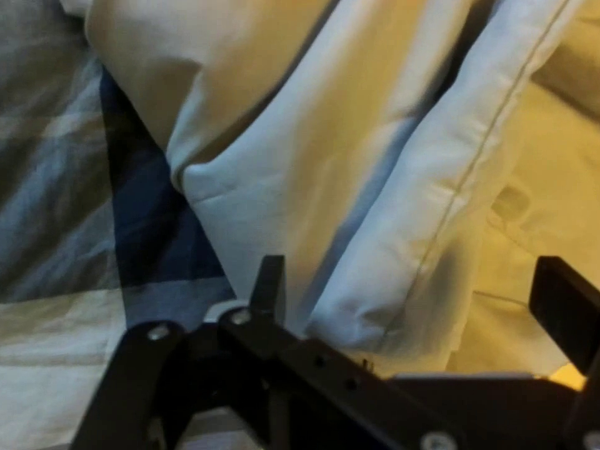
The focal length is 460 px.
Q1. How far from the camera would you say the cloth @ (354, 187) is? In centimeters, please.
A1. The camera is 18.2 centimeters from the cloth @ (354, 187).

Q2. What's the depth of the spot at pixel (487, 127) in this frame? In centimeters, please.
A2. Estimated at 15.7 centimeters.

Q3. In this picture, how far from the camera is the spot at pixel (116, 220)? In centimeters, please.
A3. Looks like 21.4 centimeters.

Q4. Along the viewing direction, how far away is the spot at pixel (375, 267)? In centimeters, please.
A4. Somewhere near 16.1 centimeters.

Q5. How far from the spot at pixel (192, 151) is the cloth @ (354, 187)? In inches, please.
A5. They're about 2.6 inches apart.

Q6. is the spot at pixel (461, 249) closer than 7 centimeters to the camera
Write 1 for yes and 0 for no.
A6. 0

